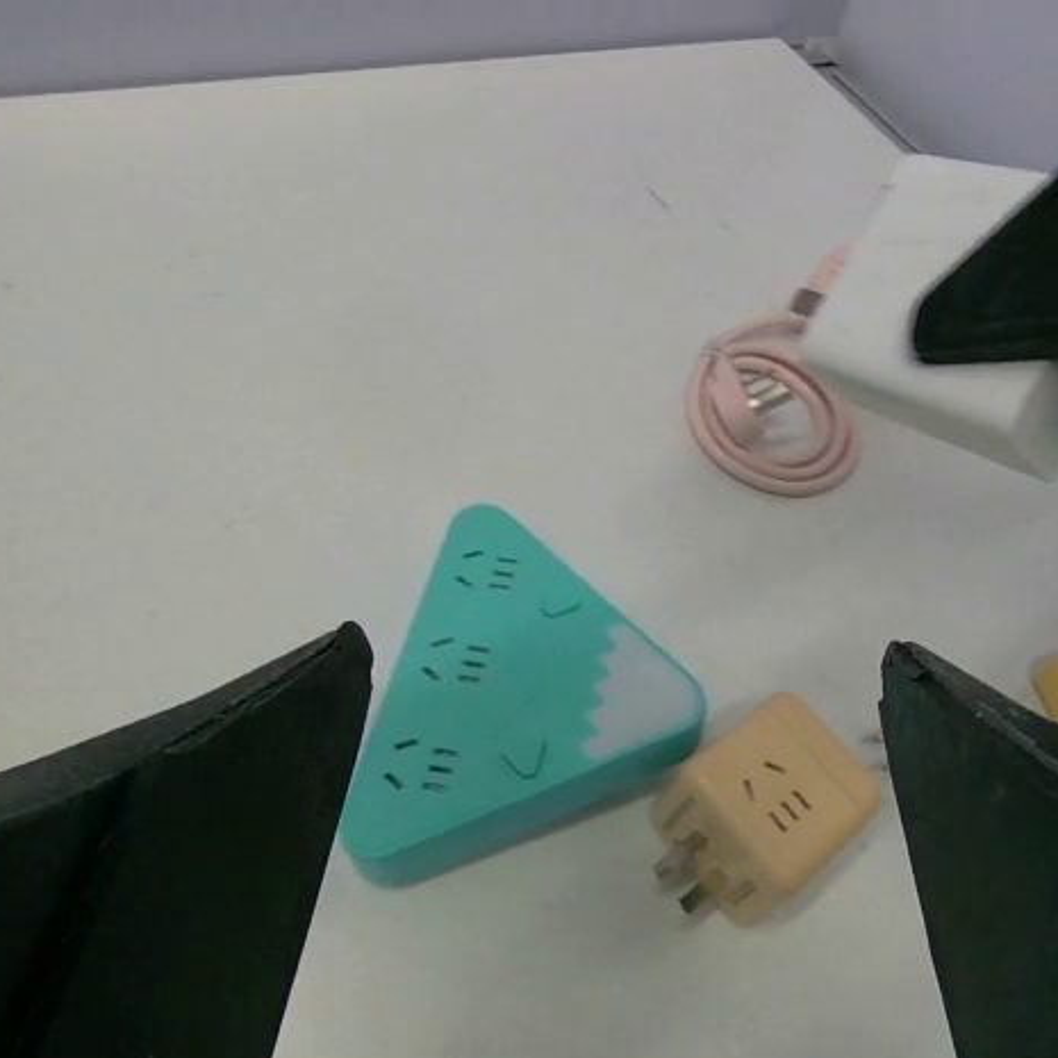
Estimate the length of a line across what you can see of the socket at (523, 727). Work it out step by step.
Actual size ≈ 10.2 cm
Edges: (393, 678), (652, 777)
Size in the image = √((652 - 393)² + (777 - 678)²) = 277 px
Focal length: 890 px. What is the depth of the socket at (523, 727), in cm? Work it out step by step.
Depth = focal length × actual size / size in the image = 890 × 10.2 / 277 = 32.8 cm
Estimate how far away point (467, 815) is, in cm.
29.7
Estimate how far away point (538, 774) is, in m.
0.307
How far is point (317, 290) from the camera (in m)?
0.459
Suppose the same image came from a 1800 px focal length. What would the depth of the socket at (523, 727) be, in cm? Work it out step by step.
Depth = focal length × actual size / size in the image = 1800 × 10.2 / 277 = 66.3 cm
